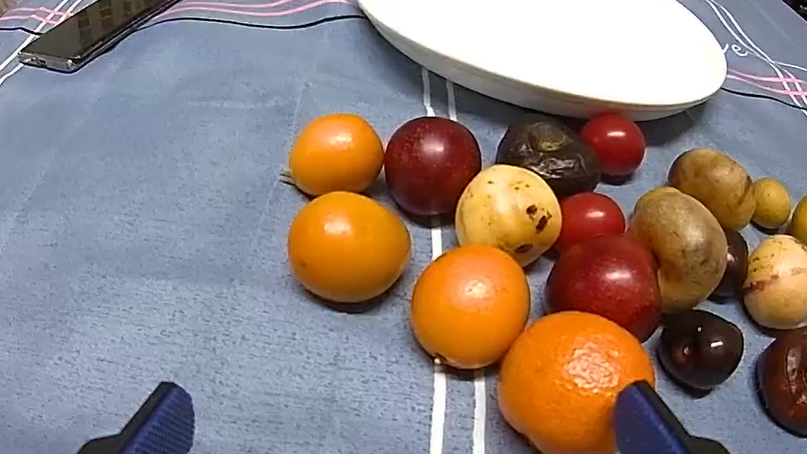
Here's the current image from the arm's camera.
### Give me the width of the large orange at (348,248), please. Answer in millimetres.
38 mm

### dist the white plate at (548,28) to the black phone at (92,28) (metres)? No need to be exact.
0.33 m

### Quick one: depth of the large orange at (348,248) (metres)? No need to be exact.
0.16 m

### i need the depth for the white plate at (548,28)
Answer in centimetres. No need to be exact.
33 cm

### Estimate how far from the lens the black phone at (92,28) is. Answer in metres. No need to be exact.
0.31 m

